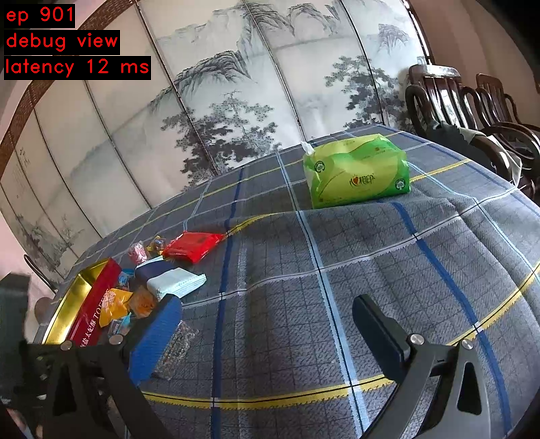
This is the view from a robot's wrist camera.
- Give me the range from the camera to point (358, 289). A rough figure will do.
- It's about 152 millimeters away.
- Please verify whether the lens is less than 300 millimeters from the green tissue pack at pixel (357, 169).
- Yes.
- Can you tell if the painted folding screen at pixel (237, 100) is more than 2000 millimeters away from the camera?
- No.
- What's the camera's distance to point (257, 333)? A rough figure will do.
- It's roughly 155 millimeters from the lens.
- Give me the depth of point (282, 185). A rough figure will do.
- It's 367 millimeters away.
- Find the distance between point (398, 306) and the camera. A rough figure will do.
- 125 millimeters from the camera.
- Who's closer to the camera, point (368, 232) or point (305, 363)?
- That's point (305, 363).
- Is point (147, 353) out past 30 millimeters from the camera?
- Yes.
